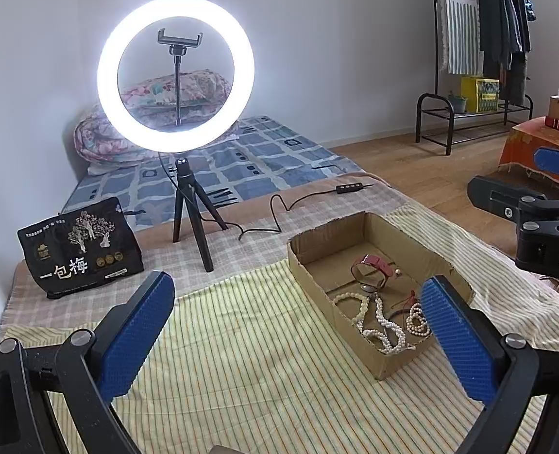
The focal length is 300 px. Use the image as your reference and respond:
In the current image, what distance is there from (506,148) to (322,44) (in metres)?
1.302

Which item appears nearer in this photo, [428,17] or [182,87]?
[182,87]

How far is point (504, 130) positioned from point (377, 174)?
1.735m

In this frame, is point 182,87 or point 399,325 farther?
point 182,87

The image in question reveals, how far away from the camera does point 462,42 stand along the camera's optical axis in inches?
58.11

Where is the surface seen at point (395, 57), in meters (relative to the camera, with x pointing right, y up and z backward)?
(0.840, 1.212, -1.799)

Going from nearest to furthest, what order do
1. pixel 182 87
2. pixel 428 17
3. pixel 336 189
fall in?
1. pixel 336 189
2. pixel 182 87
3. pixel 428 17

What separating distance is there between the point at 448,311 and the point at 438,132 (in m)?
2.413

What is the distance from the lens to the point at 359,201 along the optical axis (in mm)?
675

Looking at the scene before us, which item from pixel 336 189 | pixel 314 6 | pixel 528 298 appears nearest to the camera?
pixel 528 298

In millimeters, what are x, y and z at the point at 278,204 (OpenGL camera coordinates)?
(-3, 53, -706)

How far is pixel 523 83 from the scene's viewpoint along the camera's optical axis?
161.8 centimetres

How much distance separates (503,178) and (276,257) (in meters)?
1.543

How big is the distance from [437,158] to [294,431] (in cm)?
183.1

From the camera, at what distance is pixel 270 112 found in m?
1.735

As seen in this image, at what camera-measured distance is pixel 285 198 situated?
2.372ft

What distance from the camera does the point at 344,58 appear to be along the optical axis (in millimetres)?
1702

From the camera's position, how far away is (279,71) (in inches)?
63.97

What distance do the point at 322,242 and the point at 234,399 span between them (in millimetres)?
293

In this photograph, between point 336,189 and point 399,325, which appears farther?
point 336,189

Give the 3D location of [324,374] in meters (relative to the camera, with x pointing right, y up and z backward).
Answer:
(0.052, -0.181, -0.332)

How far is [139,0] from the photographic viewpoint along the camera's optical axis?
1.140 m

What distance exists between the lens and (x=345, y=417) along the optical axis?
0.920 ft
